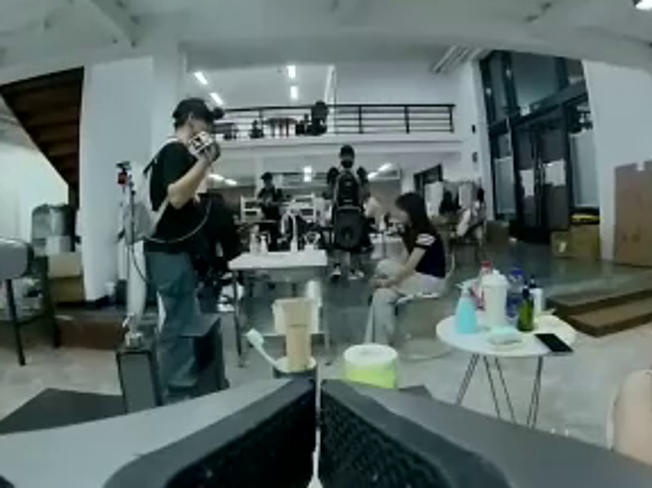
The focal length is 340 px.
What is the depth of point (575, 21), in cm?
262.6
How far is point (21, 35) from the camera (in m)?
2.39
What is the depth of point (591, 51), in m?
2.81
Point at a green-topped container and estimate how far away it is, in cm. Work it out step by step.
Location: (373, 362)
Edge pixels: (341, 365), (398, 365)
Span in pixels = 398 - 341 = 57 px
Real span ≈ 9.6 cm
Distance from the camera = focal length × real span / span in pixels = 340 × 9.6 / 57 = 57.3 cm
